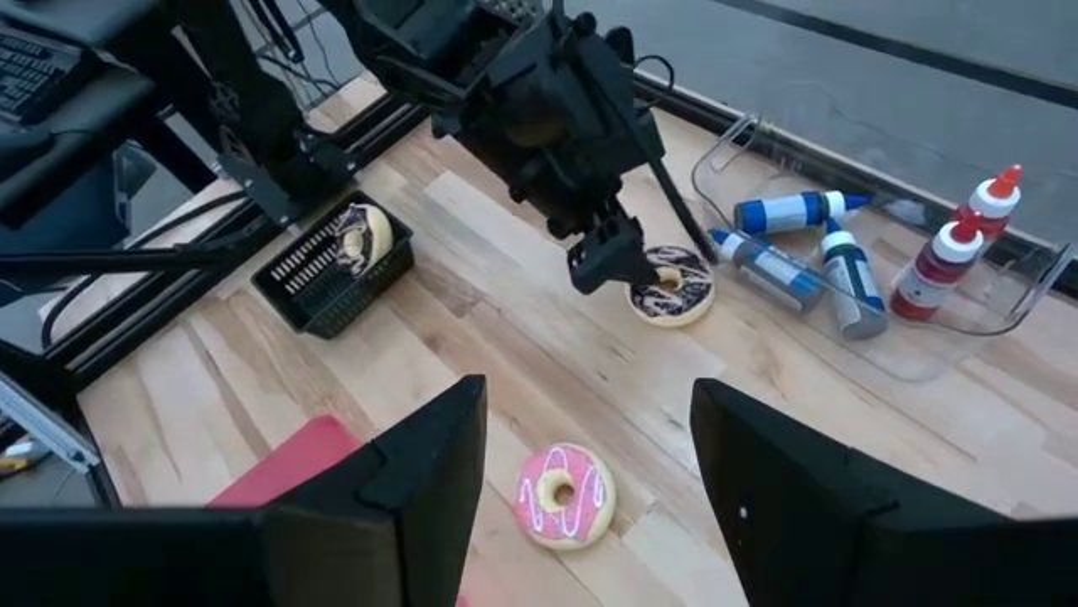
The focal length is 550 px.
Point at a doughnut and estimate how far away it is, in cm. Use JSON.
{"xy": [566, 523], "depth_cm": 41.9}
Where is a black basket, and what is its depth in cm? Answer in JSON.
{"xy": [312, 289], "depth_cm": 62.6}
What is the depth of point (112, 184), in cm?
149.3
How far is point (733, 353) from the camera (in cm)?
49.3
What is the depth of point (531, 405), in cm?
50.8
